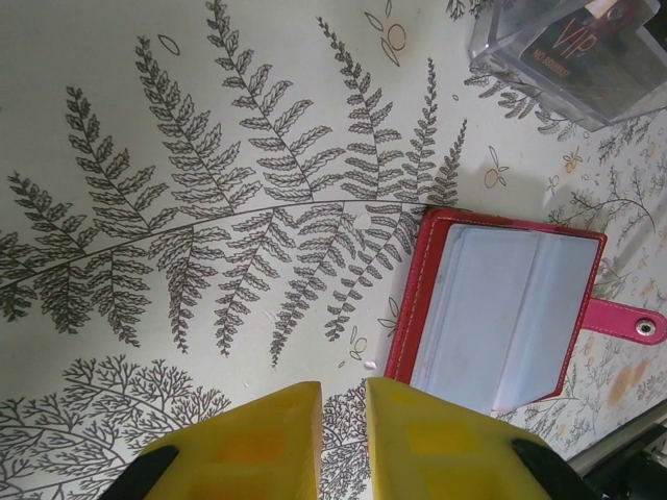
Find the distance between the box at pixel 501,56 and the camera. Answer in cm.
14.7 centimetres
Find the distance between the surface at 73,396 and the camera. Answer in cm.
9.9 centimetres
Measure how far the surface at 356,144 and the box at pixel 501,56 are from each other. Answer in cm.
6.9 centimetres
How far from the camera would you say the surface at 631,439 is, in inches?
15.8 inches
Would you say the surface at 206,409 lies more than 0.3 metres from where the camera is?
No
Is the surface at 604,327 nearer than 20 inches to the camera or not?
Yes
